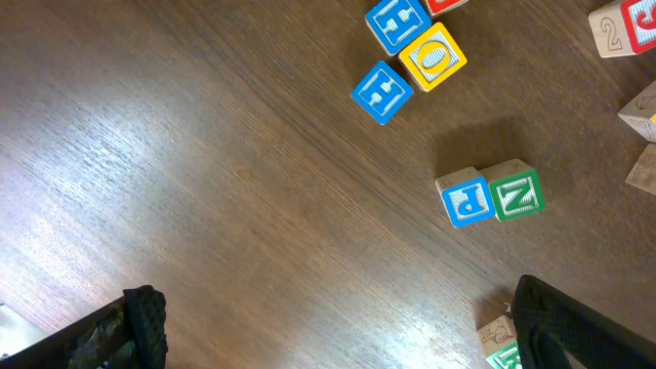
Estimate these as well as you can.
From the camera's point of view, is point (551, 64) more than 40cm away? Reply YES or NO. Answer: NO.
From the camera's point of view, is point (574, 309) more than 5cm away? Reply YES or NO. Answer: YES.
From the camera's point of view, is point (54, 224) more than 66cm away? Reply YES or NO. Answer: NO.
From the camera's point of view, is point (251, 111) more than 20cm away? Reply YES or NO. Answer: YES.
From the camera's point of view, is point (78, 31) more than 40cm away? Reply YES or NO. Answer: NO.
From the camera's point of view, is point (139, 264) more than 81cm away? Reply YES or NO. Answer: NO.
